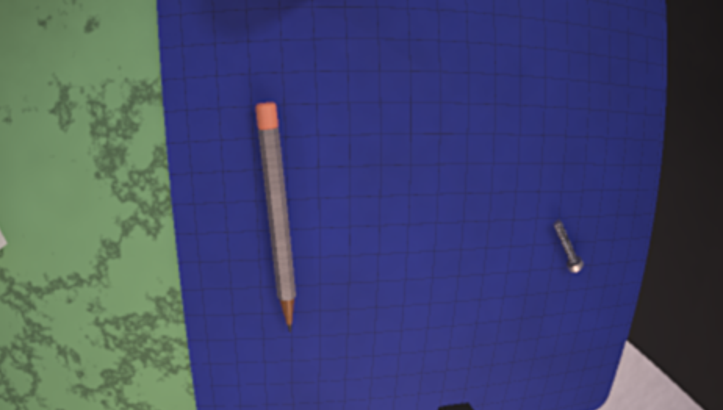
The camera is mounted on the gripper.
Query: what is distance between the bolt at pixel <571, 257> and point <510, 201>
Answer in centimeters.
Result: 6.3 centimeters
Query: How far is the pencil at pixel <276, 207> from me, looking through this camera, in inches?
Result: Roughly 10.5 inches.
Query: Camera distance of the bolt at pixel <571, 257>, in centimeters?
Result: Its depth is about 31.8 centimeters.
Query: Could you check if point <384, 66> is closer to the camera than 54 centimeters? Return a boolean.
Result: True
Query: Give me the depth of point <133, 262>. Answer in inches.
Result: Roughly 10.6 inches.
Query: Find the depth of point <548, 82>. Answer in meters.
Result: Roughly 0.291 meters.
